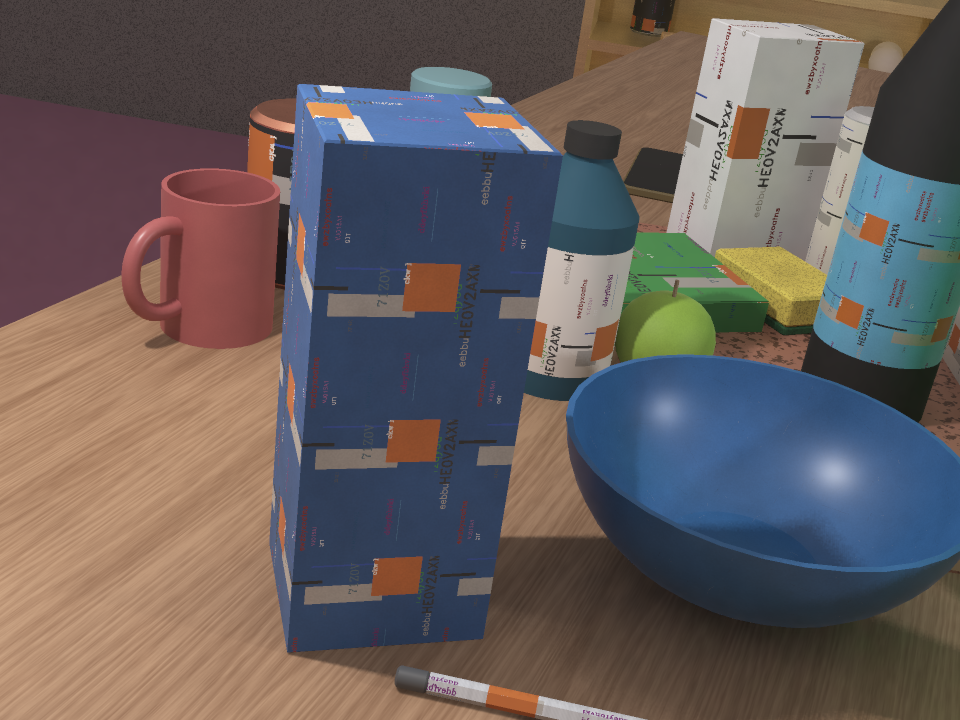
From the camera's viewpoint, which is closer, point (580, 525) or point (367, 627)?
point (367, 627)

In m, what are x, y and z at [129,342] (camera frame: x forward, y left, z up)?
(0.660, 0.200, 0.010)

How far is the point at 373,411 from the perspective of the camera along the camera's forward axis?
40.4 centimetres

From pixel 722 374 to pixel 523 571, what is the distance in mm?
156

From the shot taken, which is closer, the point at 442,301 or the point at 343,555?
the point at 442,301

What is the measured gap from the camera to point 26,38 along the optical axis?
127.82 inches

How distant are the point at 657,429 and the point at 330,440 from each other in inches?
8.88

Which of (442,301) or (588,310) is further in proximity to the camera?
(588,310)

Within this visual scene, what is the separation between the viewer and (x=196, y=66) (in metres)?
3.203

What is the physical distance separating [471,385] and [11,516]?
0.226 m

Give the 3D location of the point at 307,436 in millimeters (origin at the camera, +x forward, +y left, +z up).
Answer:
(402, 60, -27)

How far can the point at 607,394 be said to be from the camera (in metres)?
0.560

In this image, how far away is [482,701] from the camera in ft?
1.403

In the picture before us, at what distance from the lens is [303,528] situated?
419mm

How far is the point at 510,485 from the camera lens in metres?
0.574

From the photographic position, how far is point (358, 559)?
43.2cm

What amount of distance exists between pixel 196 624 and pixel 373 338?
0.146 meters
